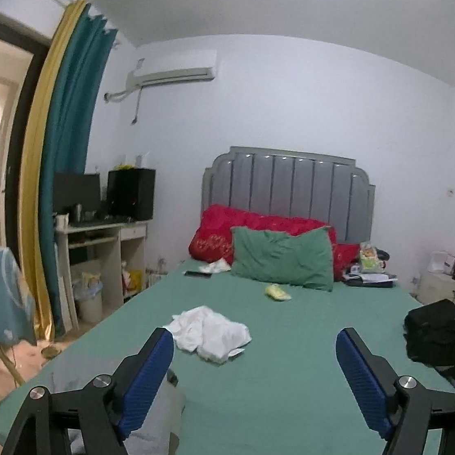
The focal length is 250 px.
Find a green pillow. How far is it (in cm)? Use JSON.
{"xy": [265, 255], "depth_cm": 144.7}
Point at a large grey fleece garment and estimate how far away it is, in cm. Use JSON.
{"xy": [147, 445], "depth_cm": 24.9}
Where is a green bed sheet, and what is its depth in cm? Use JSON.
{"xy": [277, 445], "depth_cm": 38.5}
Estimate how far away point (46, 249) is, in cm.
112.1
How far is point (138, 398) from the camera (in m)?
0.081
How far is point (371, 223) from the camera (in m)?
1.902
